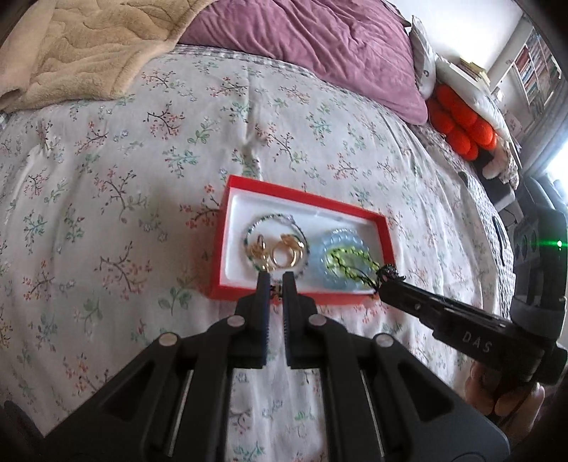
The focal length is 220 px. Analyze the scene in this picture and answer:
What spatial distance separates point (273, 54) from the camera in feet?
1.316

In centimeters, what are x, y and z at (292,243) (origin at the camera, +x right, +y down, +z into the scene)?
(1.4, 1.6, 18.2)

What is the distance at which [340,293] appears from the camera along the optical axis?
0.164 metres

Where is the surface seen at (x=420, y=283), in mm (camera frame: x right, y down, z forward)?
(223, 91, 274)

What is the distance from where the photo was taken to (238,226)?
0.586 feet

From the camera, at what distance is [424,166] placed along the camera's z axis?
0.408 meters

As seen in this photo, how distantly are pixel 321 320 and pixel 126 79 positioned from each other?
36.2 cm

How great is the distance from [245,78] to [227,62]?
6.9cm

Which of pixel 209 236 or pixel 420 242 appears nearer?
pixel 209 236

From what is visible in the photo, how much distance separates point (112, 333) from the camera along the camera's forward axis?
0.415ft

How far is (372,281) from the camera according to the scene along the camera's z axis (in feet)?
0.602

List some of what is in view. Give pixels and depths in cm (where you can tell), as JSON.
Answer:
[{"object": "thin beaded bracelet", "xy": [256, 223]}, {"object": "gold rings", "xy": [280, 250]}, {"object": "red box", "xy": [386, 234], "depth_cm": 22.4}]

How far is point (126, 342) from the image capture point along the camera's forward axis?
128mm

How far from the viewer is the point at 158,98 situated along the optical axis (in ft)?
0.764

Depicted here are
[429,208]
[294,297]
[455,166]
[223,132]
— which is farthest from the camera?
[455,166]

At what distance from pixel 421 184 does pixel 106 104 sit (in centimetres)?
59.5

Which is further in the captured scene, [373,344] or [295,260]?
[295,260]

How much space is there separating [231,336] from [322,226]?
16.1 centimetres
